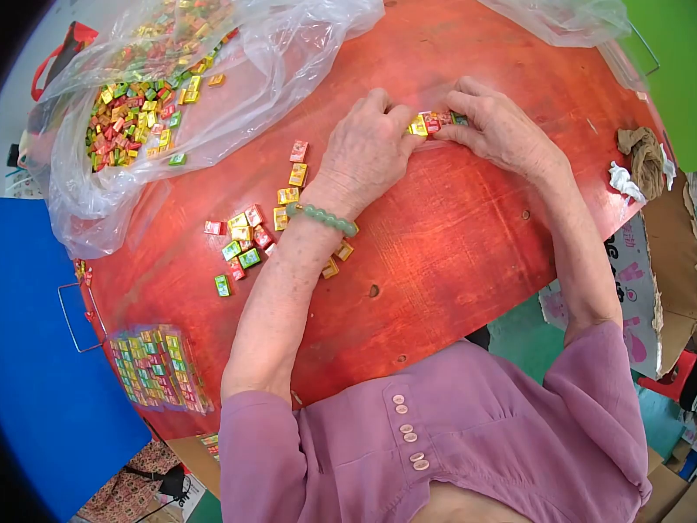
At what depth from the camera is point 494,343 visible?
97.6cm

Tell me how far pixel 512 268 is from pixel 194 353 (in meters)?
0.45

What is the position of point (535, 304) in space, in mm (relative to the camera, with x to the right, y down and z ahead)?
(728, 175, 866)

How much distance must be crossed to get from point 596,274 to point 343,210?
0.870 feet

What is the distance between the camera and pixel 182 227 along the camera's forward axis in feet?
1.07

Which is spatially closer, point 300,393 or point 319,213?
point 319,213

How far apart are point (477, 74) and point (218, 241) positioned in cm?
39.7

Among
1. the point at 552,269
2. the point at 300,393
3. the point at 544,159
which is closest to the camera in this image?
the point at 544,159

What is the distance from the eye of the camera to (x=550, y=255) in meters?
0.26

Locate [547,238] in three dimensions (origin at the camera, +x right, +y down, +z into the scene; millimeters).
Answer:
(243, -28, 264)

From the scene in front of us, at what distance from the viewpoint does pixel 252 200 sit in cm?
30.7

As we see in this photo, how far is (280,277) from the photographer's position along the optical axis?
0.735ft

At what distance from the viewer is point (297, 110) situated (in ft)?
0.96

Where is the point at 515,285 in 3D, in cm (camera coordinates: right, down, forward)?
(19.9, 2.9, 27.7)

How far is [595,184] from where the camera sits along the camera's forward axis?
245 millimetres

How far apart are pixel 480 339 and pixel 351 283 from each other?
343 mm

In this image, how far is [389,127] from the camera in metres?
0.21

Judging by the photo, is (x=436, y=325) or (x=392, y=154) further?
(x=436, y=325)

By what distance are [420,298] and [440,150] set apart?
0.17m

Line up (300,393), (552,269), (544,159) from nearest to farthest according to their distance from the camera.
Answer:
(544,159)
(552,269)
(300,393)

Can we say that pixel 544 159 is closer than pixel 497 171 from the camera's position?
Yes

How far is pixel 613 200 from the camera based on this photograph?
0.786 feet

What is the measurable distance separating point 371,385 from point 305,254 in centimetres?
17.7
